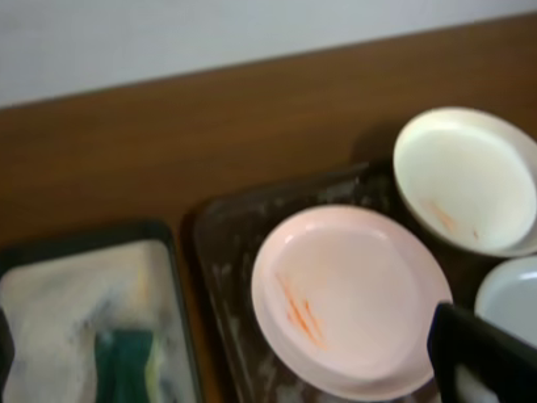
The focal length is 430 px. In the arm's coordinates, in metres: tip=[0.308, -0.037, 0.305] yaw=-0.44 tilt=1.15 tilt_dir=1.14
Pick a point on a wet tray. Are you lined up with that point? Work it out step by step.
Wet tray: pixel (238, 218)
Where the gripper would land, going straight down: below the image
Gap right in the image ≈ 0.011 m
Gap up in the image ≈ 0.235 m
Image right, in the arm's axes = (cos(yaw), sin(yaw)) = (cos(-0.44), sin(-0.44)) = (0.905, -0.426)
Image up, in the arm's axes = (-sin(yaw), cos(yaw)) = (0.426, 0.905)
Move = gap right × image right + gap up × image up = 0.011 × (0.905, -0.426) + 0.235 × (0.426, 0.905) = (0.110, 0.208) m
New position = tip + move = (0.308, -0.037) + (0.110, 0.208) = (0.418, 0.171) m
Length of the move = √(0.110² + 0.208²) = 0.235 m
Lined up (within 0.02 m)? 0.235 ≥ 0.02, so no
